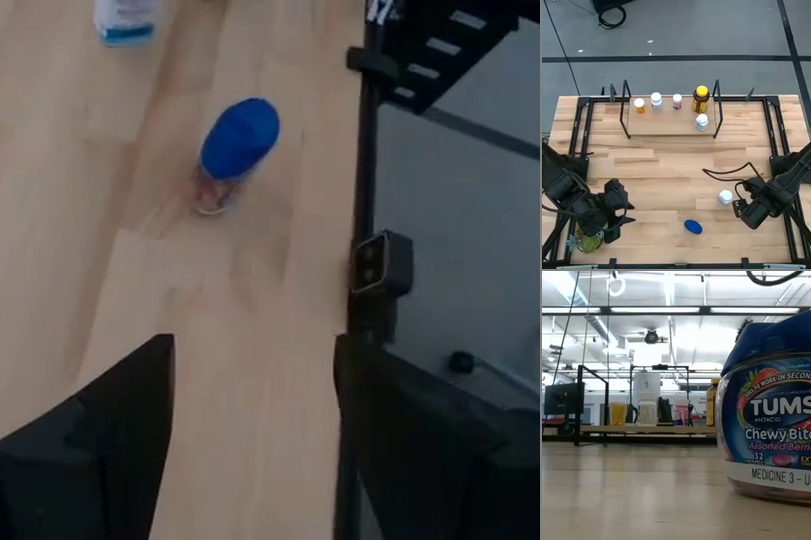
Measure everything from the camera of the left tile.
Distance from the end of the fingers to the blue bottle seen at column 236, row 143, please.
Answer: approx. 242 millimeters
